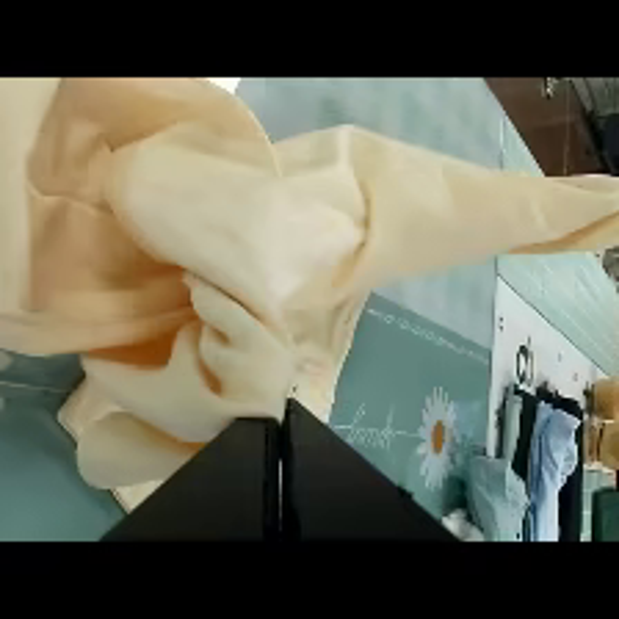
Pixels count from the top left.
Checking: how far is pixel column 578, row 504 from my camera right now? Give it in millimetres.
Roughly 1110 mm.

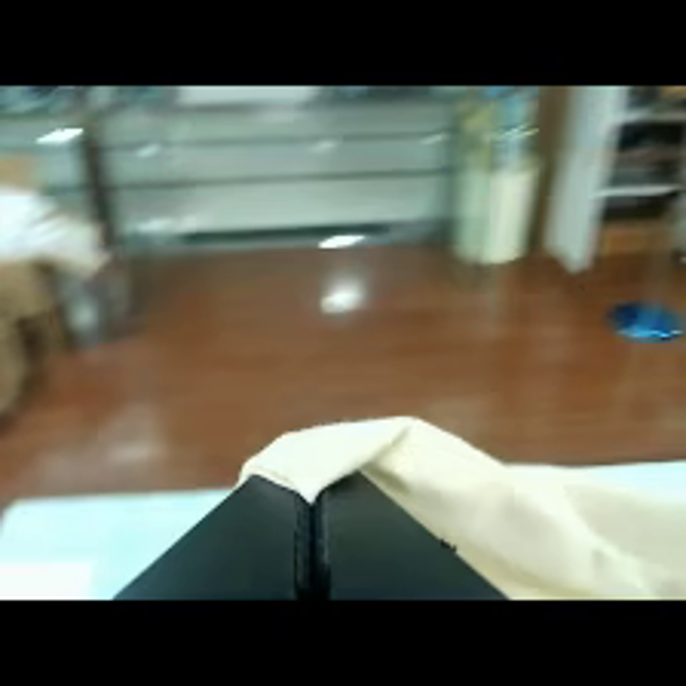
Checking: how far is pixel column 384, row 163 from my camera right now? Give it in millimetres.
Roughly 2620 mm.

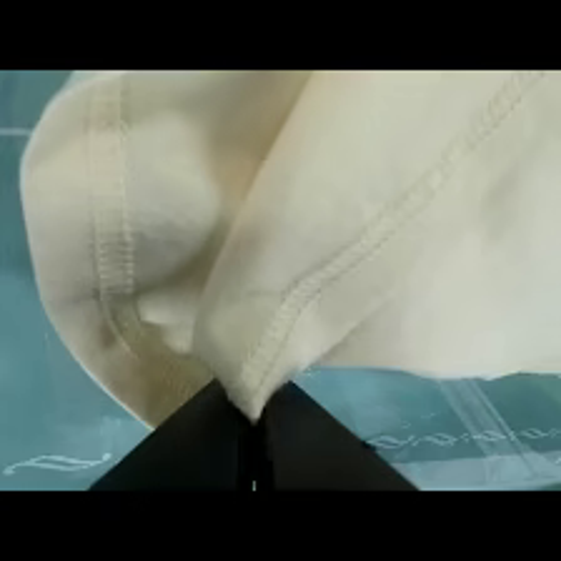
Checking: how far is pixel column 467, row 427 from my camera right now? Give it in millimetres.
Roughly 286 mm.

